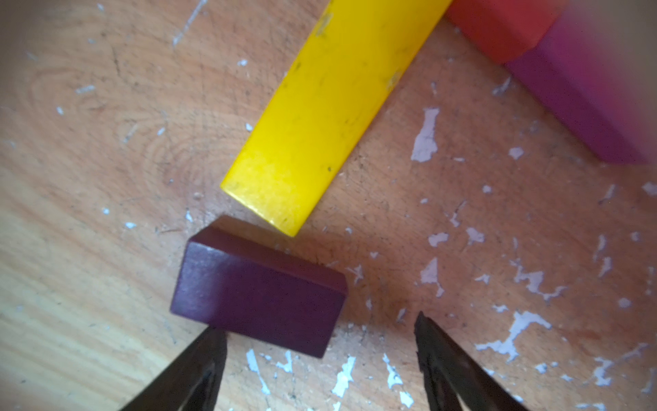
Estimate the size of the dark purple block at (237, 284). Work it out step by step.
Real size ≈ 5.8 cm
Opposite edges: (181, 266), (337, 318)
Size in the image = √((337 − 181)² + (318 − 266)²) = 164 px
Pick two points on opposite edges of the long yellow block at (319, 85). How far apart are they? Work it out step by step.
Real size ≈ 3.0 cm
Opposite edges: (291, 66), (371, 119)
Size in the image = √((371 − 291)² + (119 − 66)²) = 96 px
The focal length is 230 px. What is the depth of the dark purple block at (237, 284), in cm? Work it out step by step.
Distance = focal length × real size / size in the image = 230 × 5.8 / 164 = 8.1 cm
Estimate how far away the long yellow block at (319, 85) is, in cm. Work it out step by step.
Distance = focal length × real size / size in the image = 230 × 3.0 / 96 = 7.2 cm
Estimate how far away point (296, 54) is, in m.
0.084
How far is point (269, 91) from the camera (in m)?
0.086
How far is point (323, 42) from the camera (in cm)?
7.2
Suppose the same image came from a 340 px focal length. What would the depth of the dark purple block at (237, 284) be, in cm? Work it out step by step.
Distance = focal length × real size / size in the image = 340 × 5.8 / 164 = 12.0 cm
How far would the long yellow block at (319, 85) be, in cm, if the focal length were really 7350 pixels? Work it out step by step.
Distance = focal length × real size / size in the image = 7350 × 3.0 / 96 = 229.7 cm
